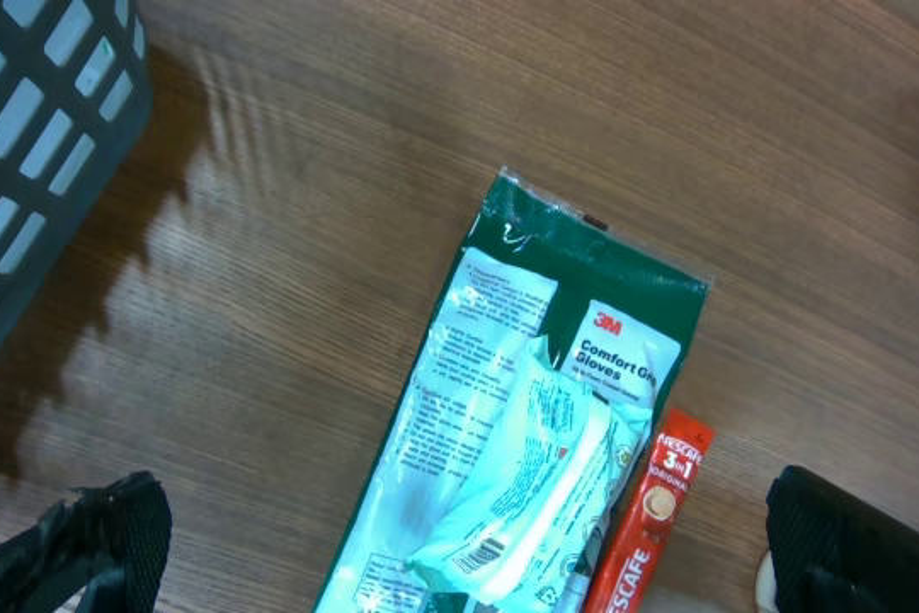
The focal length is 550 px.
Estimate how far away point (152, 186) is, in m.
0.276
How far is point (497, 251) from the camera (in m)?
0.291
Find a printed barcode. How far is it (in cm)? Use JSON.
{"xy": [485, 554], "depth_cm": 24.0}
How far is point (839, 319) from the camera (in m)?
0.346
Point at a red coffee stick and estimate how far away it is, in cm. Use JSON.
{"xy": [625, 571], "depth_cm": 28.5}
